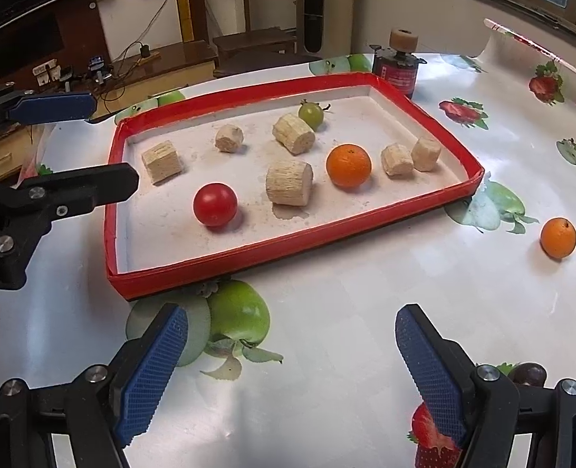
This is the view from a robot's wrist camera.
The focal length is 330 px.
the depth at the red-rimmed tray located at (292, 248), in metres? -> 0.208 m.
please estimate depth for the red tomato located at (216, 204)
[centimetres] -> 21.8 cm.
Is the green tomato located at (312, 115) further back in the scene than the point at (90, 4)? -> No.
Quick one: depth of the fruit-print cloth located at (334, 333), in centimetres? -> 18.7 cm.
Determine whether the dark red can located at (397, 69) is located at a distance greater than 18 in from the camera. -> No.
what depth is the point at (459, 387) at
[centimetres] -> 6.9 cm.
